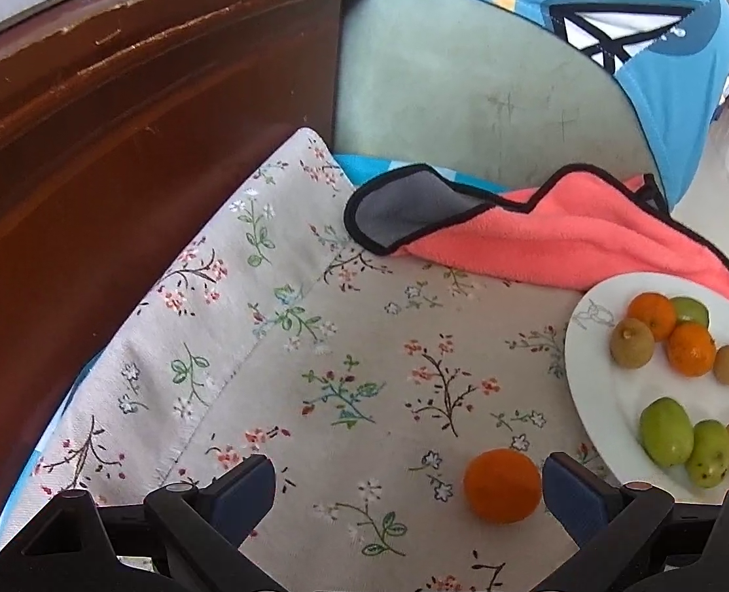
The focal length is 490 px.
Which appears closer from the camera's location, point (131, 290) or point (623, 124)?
point (131, 290)

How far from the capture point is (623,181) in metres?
0.35

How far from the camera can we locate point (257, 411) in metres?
0.23

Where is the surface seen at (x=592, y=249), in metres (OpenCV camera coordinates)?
(0.153, -0.034, 0.304)

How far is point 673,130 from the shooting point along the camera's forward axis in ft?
1.03

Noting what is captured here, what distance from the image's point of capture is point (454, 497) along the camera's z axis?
0.20 metres

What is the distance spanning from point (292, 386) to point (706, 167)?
1.64 metres

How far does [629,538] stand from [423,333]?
0.20 metres

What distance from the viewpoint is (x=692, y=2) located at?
24.7 centimetres

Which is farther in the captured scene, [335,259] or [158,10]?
[335,259]

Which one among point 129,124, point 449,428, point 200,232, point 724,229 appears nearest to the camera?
point 129,124

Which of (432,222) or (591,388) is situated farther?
(432,222)

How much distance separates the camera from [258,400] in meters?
0.23

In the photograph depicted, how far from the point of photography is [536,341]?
273mm

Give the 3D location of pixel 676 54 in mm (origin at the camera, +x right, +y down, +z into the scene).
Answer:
(224, -188, 276)

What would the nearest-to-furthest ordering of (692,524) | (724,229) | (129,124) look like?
(692,524) < (129,124) < (724,229)

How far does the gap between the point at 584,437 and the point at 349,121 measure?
0.34 metres

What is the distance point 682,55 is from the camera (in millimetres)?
275

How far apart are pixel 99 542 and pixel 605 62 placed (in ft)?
1.28

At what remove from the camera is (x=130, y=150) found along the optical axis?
19.9 cm

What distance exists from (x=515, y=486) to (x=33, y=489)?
20.2cm

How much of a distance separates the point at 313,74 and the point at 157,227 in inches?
7.21

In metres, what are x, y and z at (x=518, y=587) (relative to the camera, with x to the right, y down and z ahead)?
(0.063, 0.121, 0.170)
